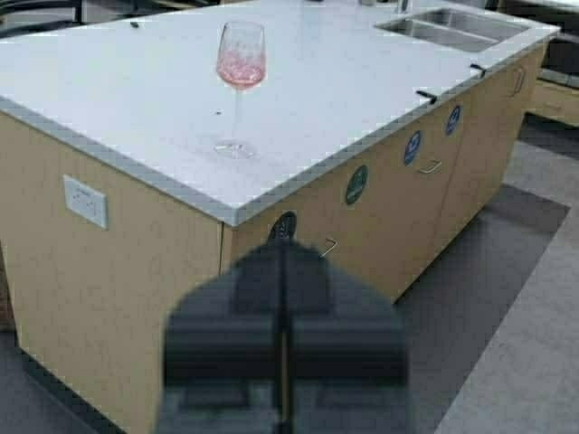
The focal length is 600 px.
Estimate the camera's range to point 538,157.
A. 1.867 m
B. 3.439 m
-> B
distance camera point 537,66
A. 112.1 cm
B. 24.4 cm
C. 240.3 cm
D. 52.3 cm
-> C
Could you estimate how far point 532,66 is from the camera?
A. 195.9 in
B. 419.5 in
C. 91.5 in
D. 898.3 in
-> C
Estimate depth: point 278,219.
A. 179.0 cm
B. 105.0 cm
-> B
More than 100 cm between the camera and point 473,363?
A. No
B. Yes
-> B
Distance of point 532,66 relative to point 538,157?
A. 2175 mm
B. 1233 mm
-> B
